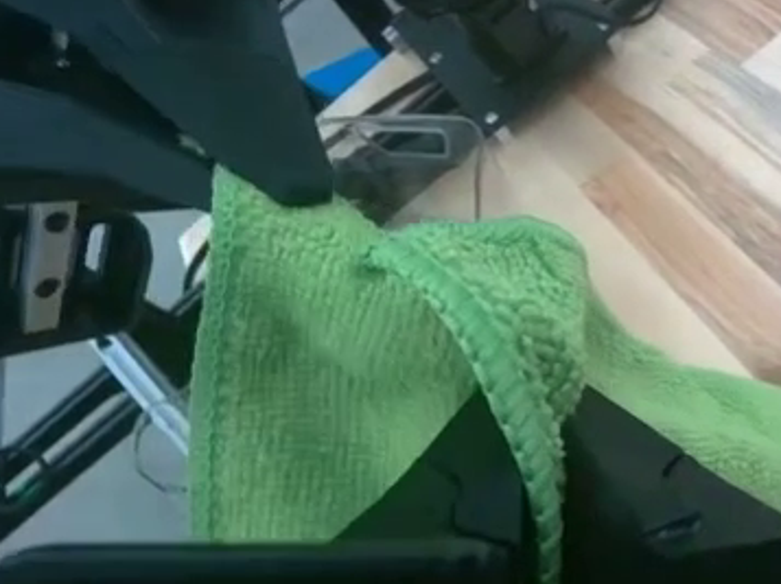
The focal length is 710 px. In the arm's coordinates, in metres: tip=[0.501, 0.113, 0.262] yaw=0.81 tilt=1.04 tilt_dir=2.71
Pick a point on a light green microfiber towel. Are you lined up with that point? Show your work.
Light green microfiber towel: at (364, 320)
Going straight down, the gripper lands at: (524, 391)
Gap right in the picture ≈ -0.019 m
Gap up in the picture ≈ 0.010 m
Picture right, in the arm's axes = (cos(yaw), sin(yaw)) = (cos(0.81), sin(0.81)) = (0.689, 0.724)
Picture up, in the arm's axes = (-sin(yaw), cos(yaw)) = (-0.724, 0.689)
Move = gap right × picture right + gap up × picture up = -0.019 × (0.689, 0.724) + 0.010 × (-0.724, 0.689) = (-0.020, -0.007) m
Goal = tip + move = (0.501, 0.113) + (-0.020, -0.007) = (0.481, 0.106) m
Length of the move = √((-0.020)² + (-0.007)²) = 0.021 m
Lined up (within 0.02 m)? 0.021 ≥ 0.02, so no
